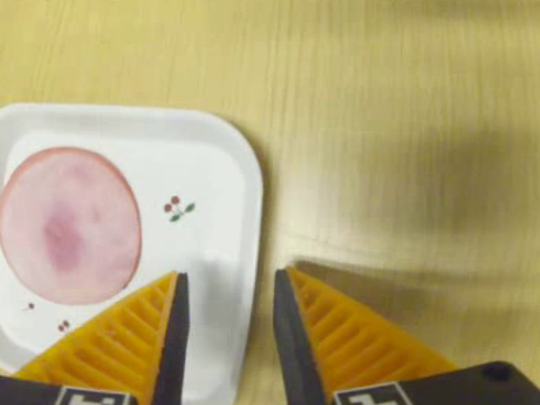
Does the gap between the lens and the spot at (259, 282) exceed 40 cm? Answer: Nope
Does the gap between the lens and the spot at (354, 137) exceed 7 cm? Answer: Yep
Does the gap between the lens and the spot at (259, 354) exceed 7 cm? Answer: Yep
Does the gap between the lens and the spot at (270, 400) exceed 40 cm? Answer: Nope
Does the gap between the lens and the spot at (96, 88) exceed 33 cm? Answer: Nope
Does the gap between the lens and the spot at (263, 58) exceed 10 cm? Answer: Yep
